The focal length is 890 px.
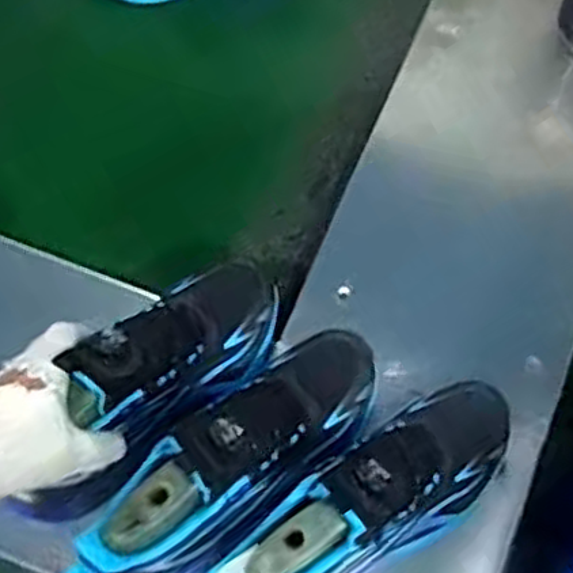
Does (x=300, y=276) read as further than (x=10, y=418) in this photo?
Yes

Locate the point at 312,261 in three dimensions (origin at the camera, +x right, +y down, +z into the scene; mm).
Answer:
(25, -23, 814)

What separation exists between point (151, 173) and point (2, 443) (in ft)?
1.19

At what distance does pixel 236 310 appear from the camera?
73.1 cm

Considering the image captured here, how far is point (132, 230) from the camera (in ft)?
2.81

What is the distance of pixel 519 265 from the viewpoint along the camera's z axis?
0.82 m

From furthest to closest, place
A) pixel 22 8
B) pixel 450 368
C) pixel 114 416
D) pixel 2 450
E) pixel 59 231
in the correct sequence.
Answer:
1. pixel 22 8
2. pixel 59 231
3. pixel 450 368
4. pixel 114 416
5. pixel 2 450

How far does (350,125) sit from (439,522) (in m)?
0.39

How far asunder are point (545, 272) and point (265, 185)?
0.28 m

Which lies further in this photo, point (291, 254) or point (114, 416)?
point (291, 254)

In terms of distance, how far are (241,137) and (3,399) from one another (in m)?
0.39

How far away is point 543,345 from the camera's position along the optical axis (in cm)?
77.7

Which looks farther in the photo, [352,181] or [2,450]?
[352,181]

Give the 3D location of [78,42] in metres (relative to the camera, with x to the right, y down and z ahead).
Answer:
(-0.217, -0.255, 0.942)

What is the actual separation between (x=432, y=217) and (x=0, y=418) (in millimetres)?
429

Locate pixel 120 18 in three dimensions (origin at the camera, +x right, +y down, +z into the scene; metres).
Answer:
(-0.174, -0.283, 0.944)

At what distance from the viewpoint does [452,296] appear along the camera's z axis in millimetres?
804

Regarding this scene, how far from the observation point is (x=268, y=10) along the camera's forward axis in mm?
940

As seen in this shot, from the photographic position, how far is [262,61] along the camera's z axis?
921 mm

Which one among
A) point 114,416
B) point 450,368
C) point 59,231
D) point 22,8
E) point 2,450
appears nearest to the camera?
point 2,450

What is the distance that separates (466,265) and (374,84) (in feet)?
0.67

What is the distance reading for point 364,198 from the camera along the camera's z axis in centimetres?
83.9

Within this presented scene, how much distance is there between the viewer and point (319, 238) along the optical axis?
83.2cm
